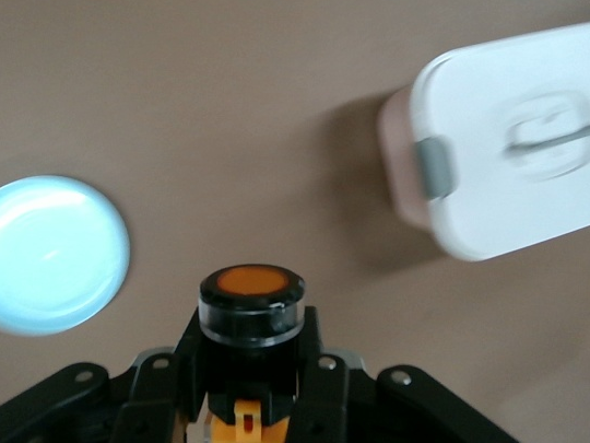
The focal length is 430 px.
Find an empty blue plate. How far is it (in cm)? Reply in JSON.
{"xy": [36, 254], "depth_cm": 50.9}
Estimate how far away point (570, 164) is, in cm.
49.7
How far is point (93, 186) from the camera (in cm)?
52.5
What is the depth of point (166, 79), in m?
0.540
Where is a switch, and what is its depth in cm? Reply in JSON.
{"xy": [251, 302], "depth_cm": 13.0}
